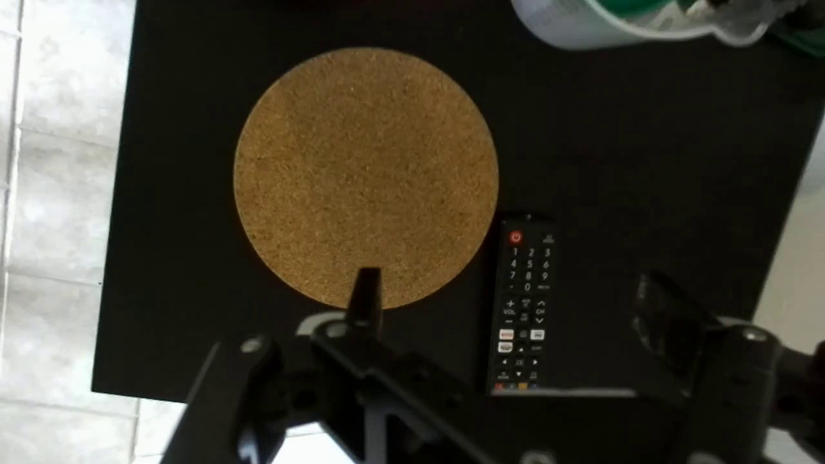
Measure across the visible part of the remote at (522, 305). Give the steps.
Real size ≈ 4.0 cm
Edges: (493, 303), (547, 308)
Size in the image = √((547 - 493)² + (308 - 303)²) = 54 px
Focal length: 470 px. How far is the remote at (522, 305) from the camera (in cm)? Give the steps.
Distance from the camera = focal length · real size / size in the image = 470 · 4.0 / 54 = 34.8 cm
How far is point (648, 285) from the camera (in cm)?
15.1
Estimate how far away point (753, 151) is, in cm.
36.3
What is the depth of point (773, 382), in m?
0.090
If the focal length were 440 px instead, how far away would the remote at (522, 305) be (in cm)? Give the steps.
Distance from the camera = focal length · real size / size in the image = 440 · 4.0 / 54 = 32.6 cm
